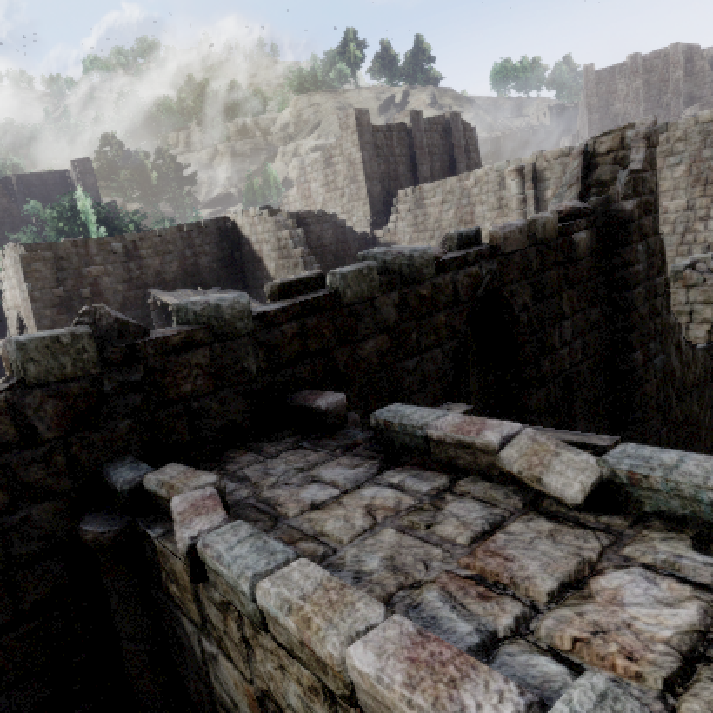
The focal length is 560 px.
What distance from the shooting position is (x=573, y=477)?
9.94 ft

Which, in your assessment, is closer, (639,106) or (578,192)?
(578,192)

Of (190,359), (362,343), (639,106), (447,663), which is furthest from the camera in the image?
(639,106)

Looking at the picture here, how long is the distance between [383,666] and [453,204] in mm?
29785

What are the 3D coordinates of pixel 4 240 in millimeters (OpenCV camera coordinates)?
(-26043, -8573, 38424)

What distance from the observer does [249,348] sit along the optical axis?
481 cm

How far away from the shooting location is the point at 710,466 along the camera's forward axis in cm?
278

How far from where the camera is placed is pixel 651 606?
229cm

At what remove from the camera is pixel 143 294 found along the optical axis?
24147 mm

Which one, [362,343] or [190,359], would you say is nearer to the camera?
[190,359]

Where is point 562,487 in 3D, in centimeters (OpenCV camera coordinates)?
(104, 68, 301)

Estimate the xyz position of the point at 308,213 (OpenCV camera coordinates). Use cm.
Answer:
(-277, -780, 3084)

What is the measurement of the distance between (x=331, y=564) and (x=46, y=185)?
55.4 m

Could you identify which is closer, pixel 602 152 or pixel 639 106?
pixel 602 152

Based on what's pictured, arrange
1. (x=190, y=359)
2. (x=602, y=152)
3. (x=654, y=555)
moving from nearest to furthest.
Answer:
1. (x=654, y=555)
2. (x=190, y=359)
3. (x=602, y=152)

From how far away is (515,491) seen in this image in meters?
3.33

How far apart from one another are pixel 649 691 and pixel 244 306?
3.71m

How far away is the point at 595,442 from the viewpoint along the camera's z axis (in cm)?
443

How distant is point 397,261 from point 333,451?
2674 millimetres

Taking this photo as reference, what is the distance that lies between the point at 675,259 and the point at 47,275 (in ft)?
80.8

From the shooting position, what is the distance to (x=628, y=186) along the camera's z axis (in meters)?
9.71

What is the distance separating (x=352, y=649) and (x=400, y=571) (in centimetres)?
89

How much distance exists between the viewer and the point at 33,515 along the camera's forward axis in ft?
11.8
